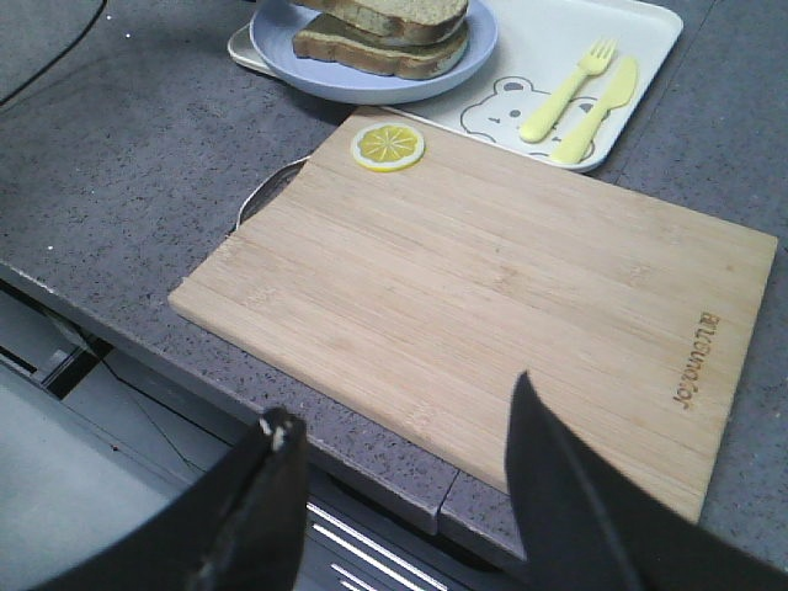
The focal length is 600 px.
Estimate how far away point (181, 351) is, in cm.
38.8
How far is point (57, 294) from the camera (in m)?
0.42
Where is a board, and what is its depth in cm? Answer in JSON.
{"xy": [494, 283], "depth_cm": 39.0}
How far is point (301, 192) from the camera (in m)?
0.45
